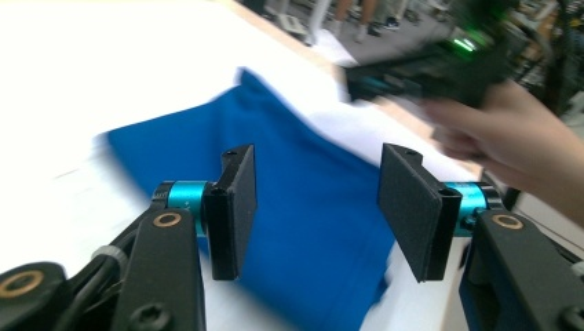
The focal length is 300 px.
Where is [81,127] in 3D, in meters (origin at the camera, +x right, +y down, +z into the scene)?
(-0.166, -0.030, 0.234)

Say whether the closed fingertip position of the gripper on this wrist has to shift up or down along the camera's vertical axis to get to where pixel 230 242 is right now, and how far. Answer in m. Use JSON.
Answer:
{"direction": "down", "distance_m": 0.019}

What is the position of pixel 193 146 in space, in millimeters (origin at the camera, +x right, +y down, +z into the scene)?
(-81, -15, 247)

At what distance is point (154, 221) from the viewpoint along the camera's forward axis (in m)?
0.07

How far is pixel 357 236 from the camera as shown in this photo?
24.6 cm

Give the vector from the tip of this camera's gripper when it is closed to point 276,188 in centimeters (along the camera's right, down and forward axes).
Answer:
(-2.3, 1.7, 14.1)

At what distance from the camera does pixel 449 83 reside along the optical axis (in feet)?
0.76

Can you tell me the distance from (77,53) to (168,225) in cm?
32.0

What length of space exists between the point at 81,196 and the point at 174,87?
155 mm

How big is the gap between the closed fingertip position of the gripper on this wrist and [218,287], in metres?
0.12

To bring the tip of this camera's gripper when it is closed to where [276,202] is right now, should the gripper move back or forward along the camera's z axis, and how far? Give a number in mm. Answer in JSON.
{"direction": "forward", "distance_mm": 132}

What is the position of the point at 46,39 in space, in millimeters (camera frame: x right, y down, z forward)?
(-244, -125, 295)

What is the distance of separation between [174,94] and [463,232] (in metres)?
0.29

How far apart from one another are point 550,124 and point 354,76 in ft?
0.51

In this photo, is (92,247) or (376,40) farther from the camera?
(376,40)

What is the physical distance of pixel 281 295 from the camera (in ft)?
0.63

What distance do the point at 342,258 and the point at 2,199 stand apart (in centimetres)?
22.2

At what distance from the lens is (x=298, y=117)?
1.035ft

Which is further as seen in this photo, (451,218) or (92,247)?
(92,247)

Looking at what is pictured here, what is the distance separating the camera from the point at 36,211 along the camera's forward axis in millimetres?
179

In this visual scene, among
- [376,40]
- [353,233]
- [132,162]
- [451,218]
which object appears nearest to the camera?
[451,218]

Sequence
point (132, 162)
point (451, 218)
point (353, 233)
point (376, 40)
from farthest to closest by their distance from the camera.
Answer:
point (376, 40), point (353, 233), point (132, 162), point (451, 218)

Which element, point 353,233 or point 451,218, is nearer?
point 451,218

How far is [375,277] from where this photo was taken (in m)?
0.22

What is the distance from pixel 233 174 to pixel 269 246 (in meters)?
0.14

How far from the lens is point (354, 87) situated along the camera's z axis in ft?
0.81

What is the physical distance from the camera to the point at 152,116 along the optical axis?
0.27 meters
